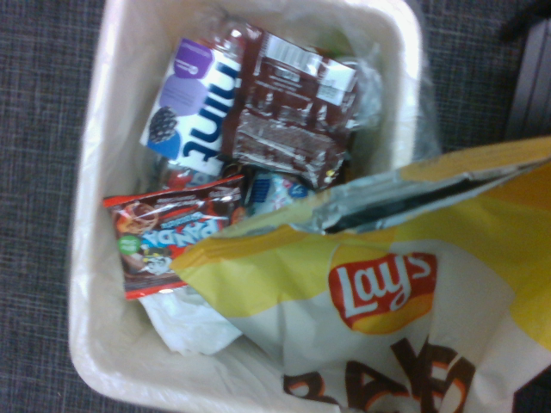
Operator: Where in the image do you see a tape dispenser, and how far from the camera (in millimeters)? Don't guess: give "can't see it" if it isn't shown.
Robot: can't see it
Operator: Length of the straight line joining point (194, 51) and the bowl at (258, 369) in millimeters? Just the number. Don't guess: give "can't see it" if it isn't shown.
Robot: can't see it
Operator: What's the depth of point (110, 119) in this frame in millimeters? Just the number.
Robot: 354
Operator: Compared to the bin at (91, 258), how much farther from the lens is point (24, 351) in millimeters? Just the number. Don't guess: give "can't see it" if it isn't shown.
Robot: 309
